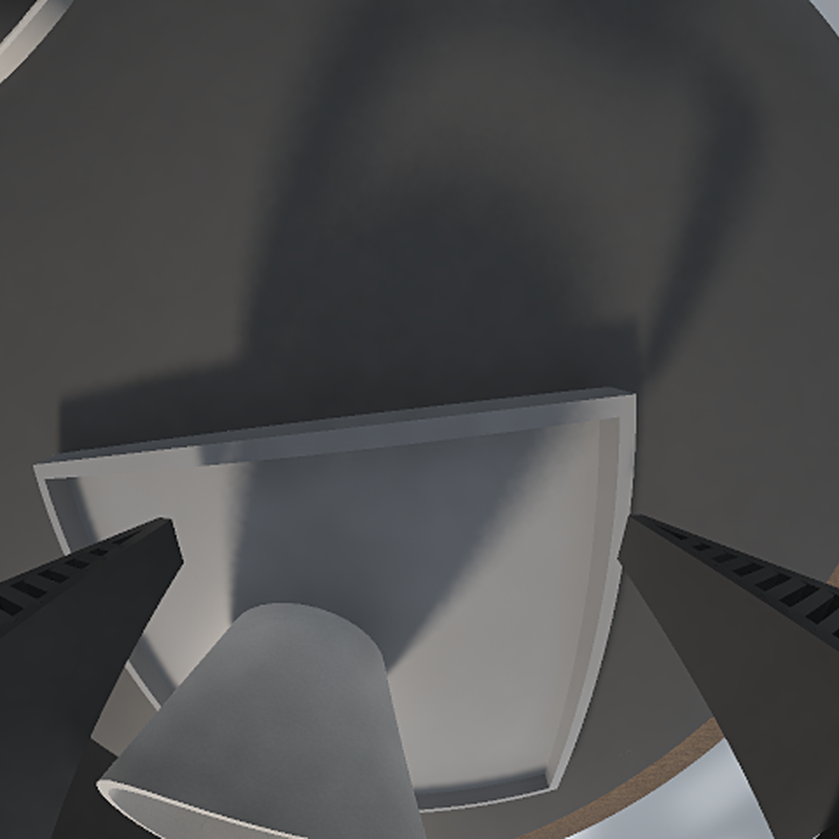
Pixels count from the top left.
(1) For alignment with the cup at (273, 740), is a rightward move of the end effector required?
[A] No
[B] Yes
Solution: A
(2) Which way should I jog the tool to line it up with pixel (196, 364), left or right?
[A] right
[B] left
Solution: B
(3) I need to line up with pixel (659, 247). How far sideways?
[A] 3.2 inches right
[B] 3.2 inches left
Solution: A
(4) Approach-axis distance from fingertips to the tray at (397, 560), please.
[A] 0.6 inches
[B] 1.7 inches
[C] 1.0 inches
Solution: C
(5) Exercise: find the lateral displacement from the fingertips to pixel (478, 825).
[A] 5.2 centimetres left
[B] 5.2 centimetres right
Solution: B
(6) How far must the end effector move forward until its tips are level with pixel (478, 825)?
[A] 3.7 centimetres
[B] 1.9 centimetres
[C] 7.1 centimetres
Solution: B
